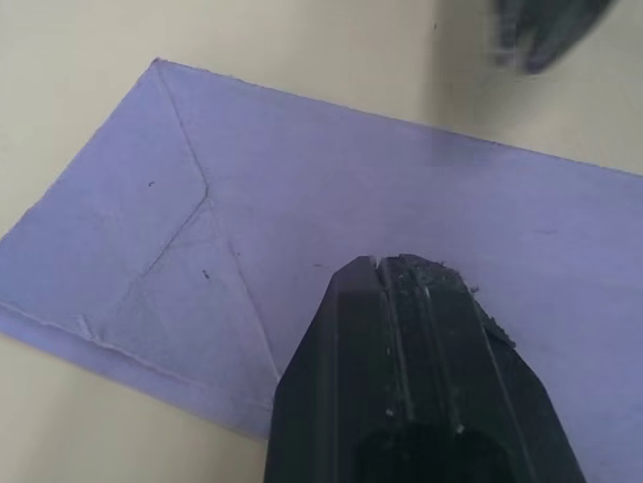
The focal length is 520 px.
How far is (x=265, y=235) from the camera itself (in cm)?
10.3

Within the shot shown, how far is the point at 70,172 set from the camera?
4.40 inches

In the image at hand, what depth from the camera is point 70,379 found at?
93 millimetres

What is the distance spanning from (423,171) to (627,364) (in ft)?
0.172

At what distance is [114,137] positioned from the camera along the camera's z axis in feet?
0.382

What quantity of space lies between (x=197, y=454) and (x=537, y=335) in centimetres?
6.1

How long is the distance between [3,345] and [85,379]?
0.018 metres

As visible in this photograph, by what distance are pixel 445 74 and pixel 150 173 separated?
0.231 feet

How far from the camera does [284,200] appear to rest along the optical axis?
4.20 inches

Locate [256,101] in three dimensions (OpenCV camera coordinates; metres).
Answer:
(-0.015, -0.032, 0.119)

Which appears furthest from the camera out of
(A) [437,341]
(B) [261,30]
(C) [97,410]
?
(B) [261,30]

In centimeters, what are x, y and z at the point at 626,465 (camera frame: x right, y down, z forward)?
(4.7, 3.5, 7.7)

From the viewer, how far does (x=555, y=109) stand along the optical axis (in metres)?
0.111

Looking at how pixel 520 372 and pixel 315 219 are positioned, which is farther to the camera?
pixel 315 219

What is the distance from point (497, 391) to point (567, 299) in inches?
1.61

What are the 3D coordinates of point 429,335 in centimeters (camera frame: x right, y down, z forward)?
(1.4, 1.2, 6.5)

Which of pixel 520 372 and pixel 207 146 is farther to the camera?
pixel 207 146

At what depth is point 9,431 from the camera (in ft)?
0.302

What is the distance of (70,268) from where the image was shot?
9.9cm

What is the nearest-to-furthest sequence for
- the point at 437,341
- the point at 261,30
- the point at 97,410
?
1. the point at 437,341
2. the point at 97,410
3. the point at 261,30

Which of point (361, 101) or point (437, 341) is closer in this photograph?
point (437, 341)

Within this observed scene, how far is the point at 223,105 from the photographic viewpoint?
119mm

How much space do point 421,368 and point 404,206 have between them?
4.8 centimetres
